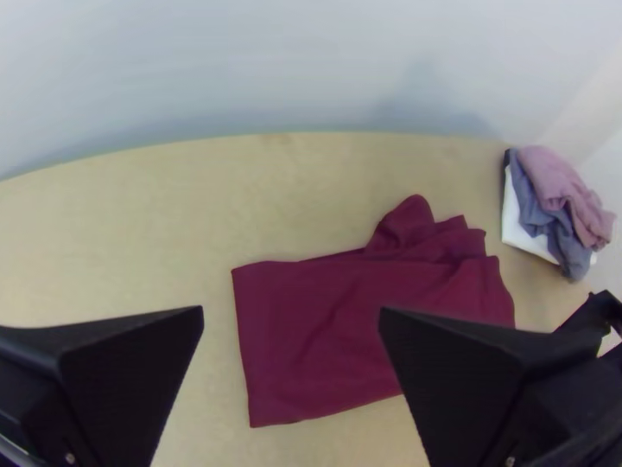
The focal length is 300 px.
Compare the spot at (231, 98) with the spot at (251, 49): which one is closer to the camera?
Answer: the spot at (251, 49)
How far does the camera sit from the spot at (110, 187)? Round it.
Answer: around 12 inches
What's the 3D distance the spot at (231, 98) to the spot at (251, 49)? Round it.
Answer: around 3 inches
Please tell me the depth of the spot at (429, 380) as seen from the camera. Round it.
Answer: around 3 inches
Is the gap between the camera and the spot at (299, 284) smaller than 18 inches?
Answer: yes
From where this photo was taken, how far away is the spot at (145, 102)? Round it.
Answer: around 12 inches
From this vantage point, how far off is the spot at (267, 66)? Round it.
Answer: around 13 inches
